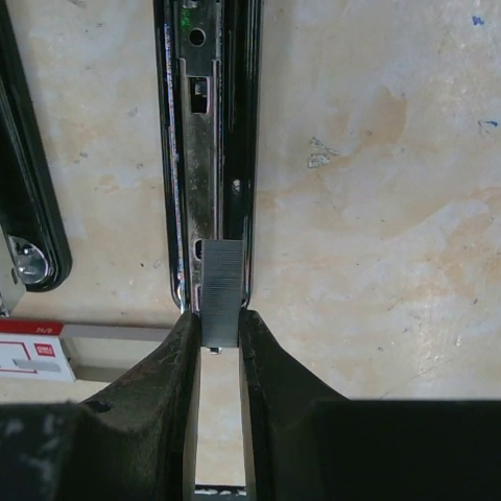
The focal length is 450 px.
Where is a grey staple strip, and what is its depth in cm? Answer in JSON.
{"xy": [221, 251], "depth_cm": 13.0}
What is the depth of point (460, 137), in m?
0.155
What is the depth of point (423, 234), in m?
0.181
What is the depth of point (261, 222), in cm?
18.6
